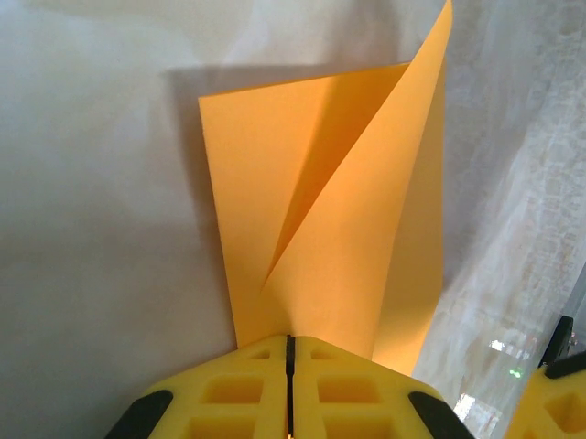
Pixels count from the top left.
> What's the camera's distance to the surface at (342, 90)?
0.087 m
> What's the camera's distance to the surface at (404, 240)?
0.124 m
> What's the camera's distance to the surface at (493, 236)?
0.191 m
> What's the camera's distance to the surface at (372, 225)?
0.107 m
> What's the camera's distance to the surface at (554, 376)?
0.108 m
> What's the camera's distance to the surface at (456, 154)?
0.140 m
